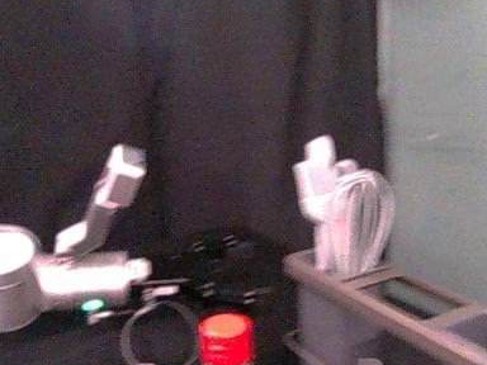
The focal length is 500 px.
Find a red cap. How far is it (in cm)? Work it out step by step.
Position in the image: (227, 332)
Opposite edges: (201, 340), (253, 340)
Span in pixels = 253 − 201 = 52 px
True span ≈ 3.2 cm
Depth = focal length × true span / span in pixels = 500 × 3.2 / 52 = 30.8 cm
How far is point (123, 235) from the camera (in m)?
0.963
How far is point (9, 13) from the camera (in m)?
0.788
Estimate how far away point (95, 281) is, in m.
0.495
